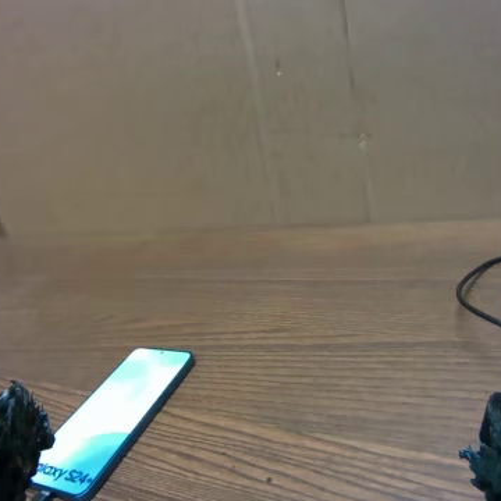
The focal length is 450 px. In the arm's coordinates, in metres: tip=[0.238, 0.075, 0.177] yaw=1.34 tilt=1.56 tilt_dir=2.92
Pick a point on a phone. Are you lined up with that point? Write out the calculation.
Phone: pixel (96, 436)
Spot straight below the gripper: below the image
Offset right in the image ≈ -0.179 m
Offset up in the image ≈ 0.190 m
Image right, in the arm's axes = (cos(yaw), sin(yaw)) = (cos(1.34), sin(1.34)) = (0.229, 0.973)
Image up, in the arm's axes = (-sin(yaw), cos(yaw)) = (-0.973, 0.229)
Move = offset right · image right + offset up · image up = -0.179 · (0.229, 0.973) + 0.190 · (-0.973, 0.229) = (-0.226, -0.131) m
Target = tip + move = (0.238, 0.075) + (-0.226, -0.131) = (0.012, -0.056) m
Distance to move = √((-0.226)² + (-0.131)²) = 0.261 m
Lined up (within 0.02 m)? 0.261 ≥ 0.02, so no
